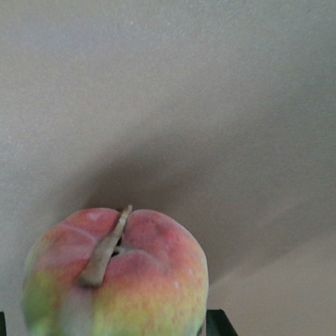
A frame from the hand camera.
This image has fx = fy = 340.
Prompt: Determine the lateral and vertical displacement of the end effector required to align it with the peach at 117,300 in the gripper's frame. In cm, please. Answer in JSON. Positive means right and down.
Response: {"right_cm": 0.6, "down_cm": -2.7}

